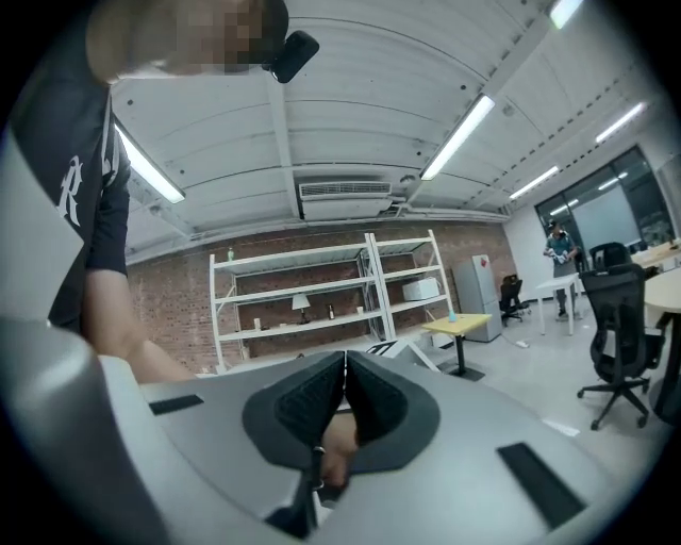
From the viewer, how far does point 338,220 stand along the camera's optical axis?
2611 millimetres

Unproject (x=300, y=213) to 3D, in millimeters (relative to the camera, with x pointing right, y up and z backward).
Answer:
(-755, 1037, -2579)

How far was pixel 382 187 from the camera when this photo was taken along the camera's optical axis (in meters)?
2.130

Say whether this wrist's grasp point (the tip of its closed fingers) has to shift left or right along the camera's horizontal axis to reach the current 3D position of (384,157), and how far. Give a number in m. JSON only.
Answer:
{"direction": "right", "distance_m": 0.533}

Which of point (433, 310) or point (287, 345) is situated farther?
point (433, 310)

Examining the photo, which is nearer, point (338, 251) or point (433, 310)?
point (338, 251)

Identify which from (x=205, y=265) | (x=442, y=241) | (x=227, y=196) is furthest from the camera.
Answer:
(x=442, y=241)

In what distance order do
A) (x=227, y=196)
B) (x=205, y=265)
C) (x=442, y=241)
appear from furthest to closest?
(x=442, y=241), (x=205, y=265), (x=227, y=196)

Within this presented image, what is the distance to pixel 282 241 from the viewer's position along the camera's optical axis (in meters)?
2.570

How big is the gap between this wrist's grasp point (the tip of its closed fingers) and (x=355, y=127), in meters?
2.083

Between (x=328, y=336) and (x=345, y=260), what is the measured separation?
1230 millimetres

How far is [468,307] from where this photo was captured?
2574 mm

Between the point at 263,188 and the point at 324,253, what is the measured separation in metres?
1.321

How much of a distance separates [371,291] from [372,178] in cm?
178.3

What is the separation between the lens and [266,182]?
1.929 metres

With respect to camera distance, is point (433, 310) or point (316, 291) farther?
point (433, 310)

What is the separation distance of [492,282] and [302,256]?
3.326m

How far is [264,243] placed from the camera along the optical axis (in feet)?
8.249

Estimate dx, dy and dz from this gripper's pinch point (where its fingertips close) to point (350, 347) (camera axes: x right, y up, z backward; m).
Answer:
(0.076, -0.893, -1.885)

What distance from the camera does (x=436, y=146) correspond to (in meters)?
1.671

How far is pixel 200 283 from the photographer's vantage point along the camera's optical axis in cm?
219.6

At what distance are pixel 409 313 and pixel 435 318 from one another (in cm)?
59.5

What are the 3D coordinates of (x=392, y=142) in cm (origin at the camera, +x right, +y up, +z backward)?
(57.3, 162.8, -161.2)

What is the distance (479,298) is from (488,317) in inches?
47.00

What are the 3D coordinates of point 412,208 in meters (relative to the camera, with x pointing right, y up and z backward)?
(1.172, 1.167, -2.592)

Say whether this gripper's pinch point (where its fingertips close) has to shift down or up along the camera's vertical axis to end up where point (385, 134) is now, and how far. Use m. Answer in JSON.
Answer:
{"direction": "up", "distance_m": 1.682}

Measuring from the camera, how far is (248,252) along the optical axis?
2440 millimetres
